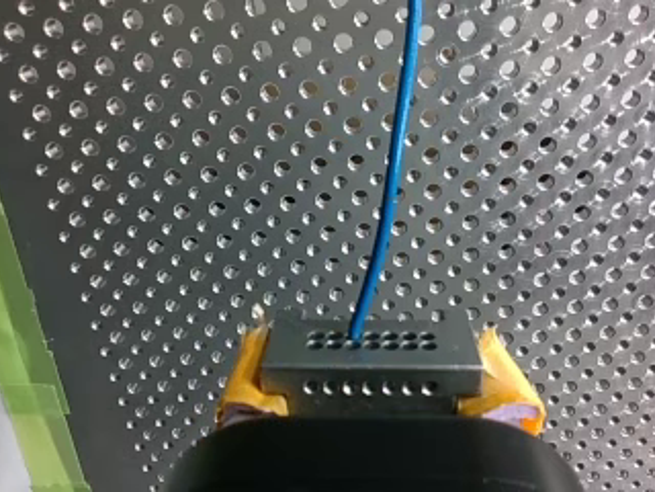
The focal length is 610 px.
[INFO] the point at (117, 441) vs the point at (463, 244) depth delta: 86 mm
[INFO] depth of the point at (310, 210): 344 mm
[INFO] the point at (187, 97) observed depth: 323 mm
